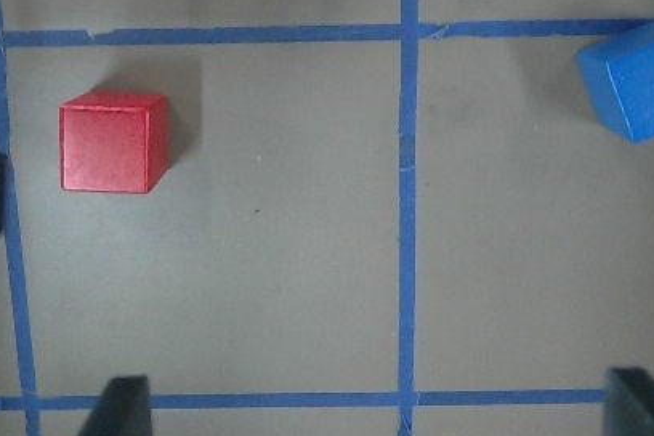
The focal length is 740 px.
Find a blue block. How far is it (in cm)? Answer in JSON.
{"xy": [646, 76], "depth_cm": 39.2}
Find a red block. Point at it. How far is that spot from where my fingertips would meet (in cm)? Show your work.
Where the fingertips would meet: pixel (374, 393), depth ≈ 16.0 cm
Red block: pixel (113, 132), depth ≈ 39.7 cm
Ahead = object depth - fingertip depth = 39.7 - 16.0 = 23.7 cm
Right of the fingertips ≈ -12.4 cm
Down from the fingertips ≈ -5.1 cm
Straight-line distance = √(ahead² + right² + down²) = √(23.7² + (-12.4)² + (-5.1)²) = 27.2 cm
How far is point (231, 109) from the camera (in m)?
0.448
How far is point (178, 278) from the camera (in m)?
0.468
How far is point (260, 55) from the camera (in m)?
0.441
